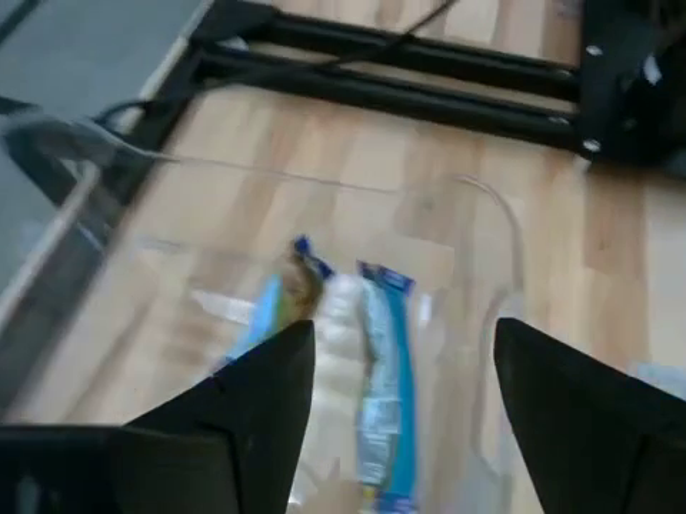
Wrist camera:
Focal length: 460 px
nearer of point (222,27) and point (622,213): point (622,213)
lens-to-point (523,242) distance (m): 0.31
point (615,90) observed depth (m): 0.34
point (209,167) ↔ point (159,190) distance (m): 0.04
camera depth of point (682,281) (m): 0.29
